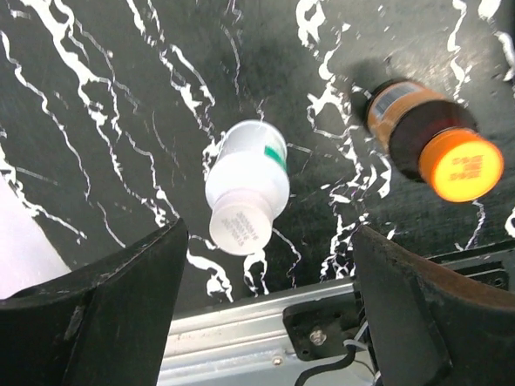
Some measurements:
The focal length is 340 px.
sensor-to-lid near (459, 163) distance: 5.5 in.
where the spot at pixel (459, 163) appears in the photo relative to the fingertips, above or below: Above.
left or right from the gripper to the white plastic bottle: Left.
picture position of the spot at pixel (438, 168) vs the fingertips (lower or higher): Higher.
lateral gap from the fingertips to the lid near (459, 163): 3.1 in right.
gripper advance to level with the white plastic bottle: 1.0 in.
